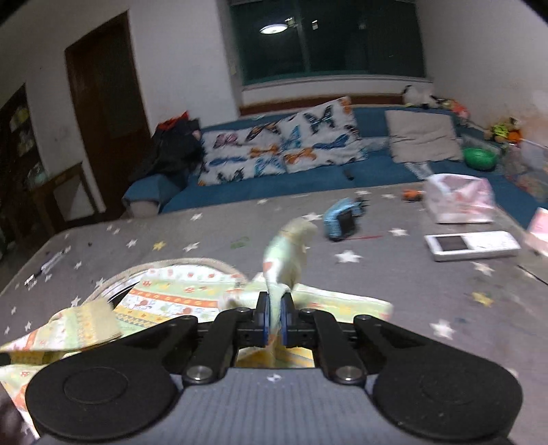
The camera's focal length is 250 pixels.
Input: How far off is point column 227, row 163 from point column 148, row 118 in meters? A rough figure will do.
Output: Around 1.0 m.
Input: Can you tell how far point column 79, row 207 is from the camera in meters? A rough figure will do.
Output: Around 2.4 m.
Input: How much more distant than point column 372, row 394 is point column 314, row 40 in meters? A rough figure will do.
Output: Around 2.0 m.
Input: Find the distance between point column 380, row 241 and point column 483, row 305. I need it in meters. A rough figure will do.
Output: Around 0.2 m.
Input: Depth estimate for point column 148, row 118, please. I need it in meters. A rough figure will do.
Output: Around 1.9 m.
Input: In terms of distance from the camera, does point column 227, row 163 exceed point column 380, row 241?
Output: Yes.
